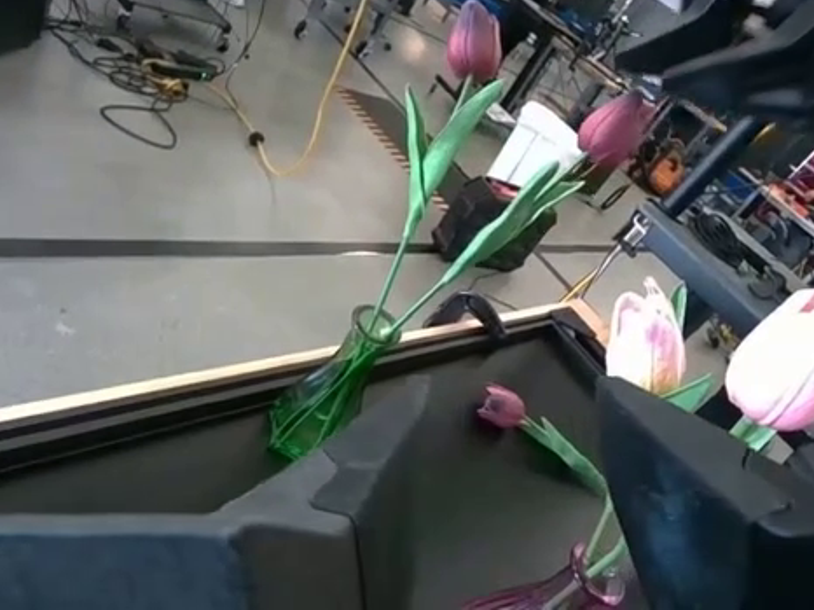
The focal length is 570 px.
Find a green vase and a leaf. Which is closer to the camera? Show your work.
Green vase: pixel (315, 408), depth ~ 40.8 cm
Leaf: pixel (470, 110), depth ~ 35.1 cm
Compare the depths: 35.1 < 40.8
Closer to the camera: leaf
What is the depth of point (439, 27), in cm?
586.7
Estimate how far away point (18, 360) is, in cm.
121.2
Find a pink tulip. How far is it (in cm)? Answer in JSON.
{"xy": [788, 362], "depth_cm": 17.5}
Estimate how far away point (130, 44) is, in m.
2.476
